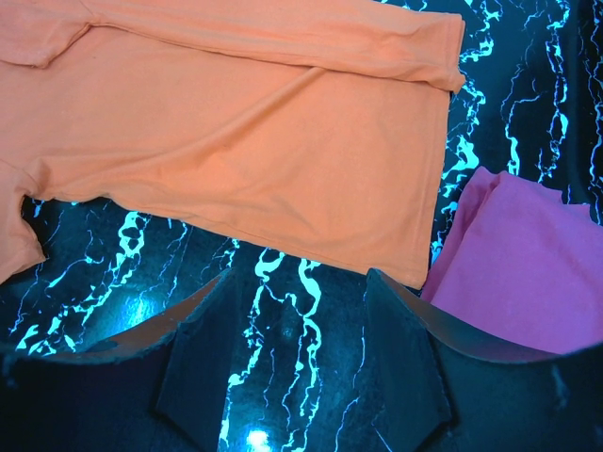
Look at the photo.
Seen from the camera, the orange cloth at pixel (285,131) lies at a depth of 37.5 cm.
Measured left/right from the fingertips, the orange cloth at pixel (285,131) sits 1.7 cm left.
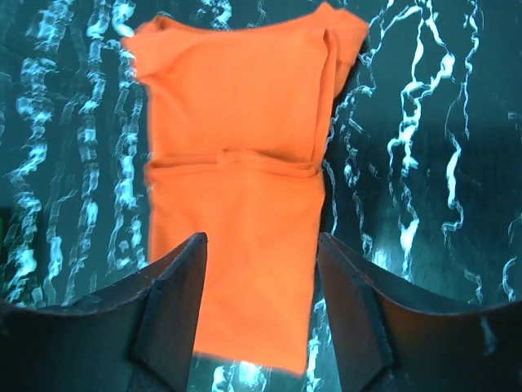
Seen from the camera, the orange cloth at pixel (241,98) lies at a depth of 34.5 cm.
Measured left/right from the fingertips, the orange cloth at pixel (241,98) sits 2.2 cm left.
